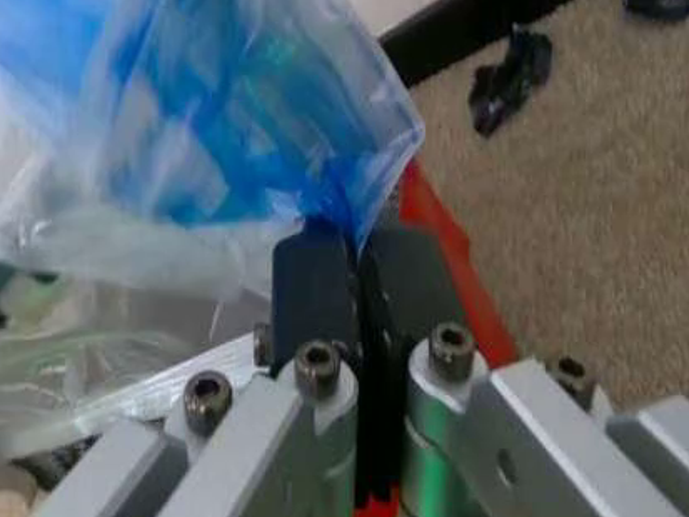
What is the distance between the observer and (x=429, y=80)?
19.70 inches

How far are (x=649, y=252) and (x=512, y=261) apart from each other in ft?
0.256

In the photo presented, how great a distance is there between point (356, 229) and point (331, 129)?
0.058ft

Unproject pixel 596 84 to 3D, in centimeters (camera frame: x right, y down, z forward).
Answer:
(17.6, -9.3, 39.5)

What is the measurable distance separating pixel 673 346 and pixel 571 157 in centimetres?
12.2

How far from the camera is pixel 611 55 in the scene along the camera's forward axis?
1.309 feet

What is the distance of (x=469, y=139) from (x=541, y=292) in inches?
5.18

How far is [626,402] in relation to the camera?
0.294 meters

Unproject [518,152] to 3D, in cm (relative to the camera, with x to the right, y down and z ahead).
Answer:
(12.6, -5.9, 40.9)

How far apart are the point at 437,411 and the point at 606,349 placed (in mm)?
256

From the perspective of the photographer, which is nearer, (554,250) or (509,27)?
(554,250)

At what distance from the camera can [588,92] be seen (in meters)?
0.397

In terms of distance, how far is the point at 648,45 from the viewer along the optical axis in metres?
0.384

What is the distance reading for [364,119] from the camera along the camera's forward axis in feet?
0.398

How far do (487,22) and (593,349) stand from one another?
0.776 ft

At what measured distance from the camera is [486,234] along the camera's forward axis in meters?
0.395

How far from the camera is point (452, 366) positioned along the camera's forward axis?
0.298 ft

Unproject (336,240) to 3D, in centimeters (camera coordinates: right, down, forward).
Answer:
(-0.2, -0.3, 11.8)

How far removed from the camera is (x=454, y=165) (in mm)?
440
